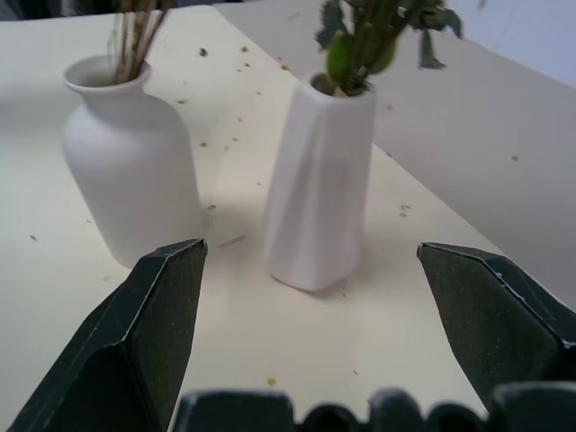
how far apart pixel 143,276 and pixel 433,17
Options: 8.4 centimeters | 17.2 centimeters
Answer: 17.2 centimeters
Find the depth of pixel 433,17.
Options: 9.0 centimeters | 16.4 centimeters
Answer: 16.4 centimeters
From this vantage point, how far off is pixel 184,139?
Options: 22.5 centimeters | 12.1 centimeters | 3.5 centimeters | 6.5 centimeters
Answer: 22.5 centimeters
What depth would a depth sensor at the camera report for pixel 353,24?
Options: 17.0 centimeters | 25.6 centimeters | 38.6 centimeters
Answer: 17.0 centimeters
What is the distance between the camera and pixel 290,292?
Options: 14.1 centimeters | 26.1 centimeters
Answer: 26.1 centimeters
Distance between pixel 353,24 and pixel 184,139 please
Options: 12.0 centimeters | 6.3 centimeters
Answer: 12.0 centimeters
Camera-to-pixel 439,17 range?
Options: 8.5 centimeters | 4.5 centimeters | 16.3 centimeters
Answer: 16.3 centimeters
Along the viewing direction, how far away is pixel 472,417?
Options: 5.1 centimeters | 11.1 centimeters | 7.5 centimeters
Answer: 5.1 centimeters
